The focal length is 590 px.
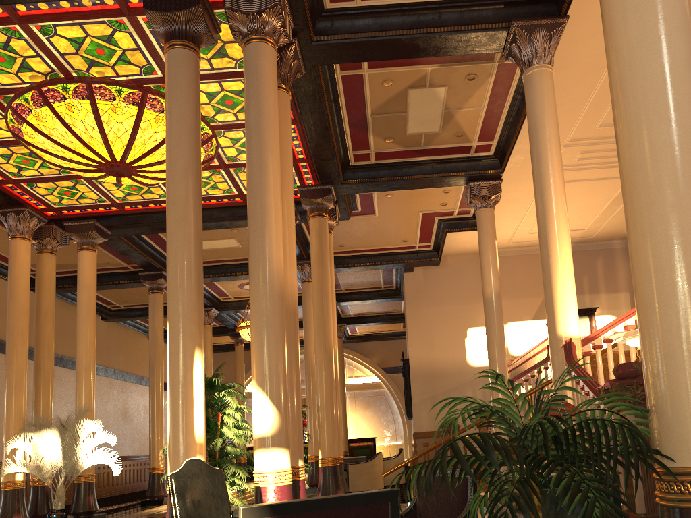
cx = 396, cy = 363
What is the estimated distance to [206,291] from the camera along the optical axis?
1812 centimetres

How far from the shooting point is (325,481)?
10189mm

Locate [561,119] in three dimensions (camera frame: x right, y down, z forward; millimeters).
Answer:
(2821, -4140, 9933)

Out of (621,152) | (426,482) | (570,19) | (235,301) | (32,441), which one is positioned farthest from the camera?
(235,301)

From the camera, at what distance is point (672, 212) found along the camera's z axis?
2.27 metres

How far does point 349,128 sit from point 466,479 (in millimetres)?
7713

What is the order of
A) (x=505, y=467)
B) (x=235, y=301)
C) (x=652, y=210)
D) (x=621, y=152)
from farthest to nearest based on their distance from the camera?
(x=235, y=301)
(x=505, y=467)
(x=621, y=152)
(x=652, y=210)

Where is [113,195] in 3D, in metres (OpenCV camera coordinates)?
(-5.40, -3.22, 11.27)

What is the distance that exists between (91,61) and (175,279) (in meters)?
3.88

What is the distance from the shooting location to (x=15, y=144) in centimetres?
915

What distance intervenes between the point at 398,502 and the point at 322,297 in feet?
28.2

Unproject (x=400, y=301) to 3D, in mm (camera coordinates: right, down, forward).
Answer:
(289, -2277, 21424)

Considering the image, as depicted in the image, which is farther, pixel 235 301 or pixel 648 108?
pixel 235 301

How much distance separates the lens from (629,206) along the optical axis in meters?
2.42

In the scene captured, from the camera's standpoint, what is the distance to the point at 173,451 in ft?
18.3

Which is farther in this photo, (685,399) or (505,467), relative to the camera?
(505,467)

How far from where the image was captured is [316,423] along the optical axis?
14.6 m

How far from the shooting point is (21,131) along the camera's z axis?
851cm

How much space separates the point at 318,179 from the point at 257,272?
549cm

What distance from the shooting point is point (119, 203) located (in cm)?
1160

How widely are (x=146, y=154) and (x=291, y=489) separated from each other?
19.9 ft

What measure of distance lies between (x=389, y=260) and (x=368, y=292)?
12.5ft
